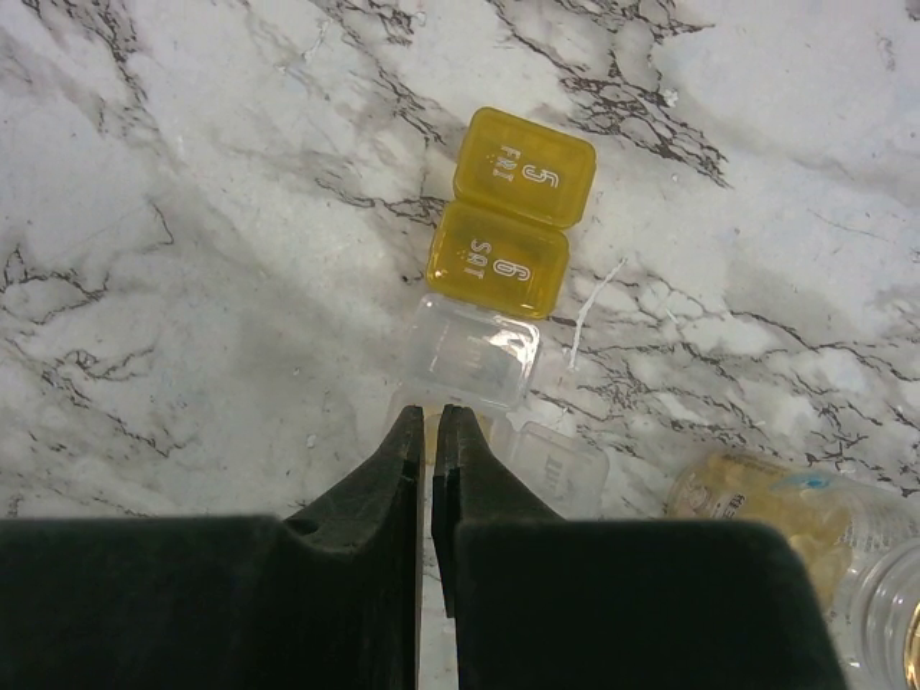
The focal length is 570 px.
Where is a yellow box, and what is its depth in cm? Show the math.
Position in the image: (522, 168)
Edges: (462, 149), (589, 191)
Span in the image = sqrt((589 - 462)^2 + (191 - 149)^2) = 134 px
Physical span ≈ 4.1 cm
Distance = focal length * physical span / span in the image = 570 * 4.1 / 134 = 17.4 cm
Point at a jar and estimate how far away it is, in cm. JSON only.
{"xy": [854, 532], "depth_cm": 13.2}
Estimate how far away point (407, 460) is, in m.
0.10
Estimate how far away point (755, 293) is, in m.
0.20
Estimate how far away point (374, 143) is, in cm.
19.0
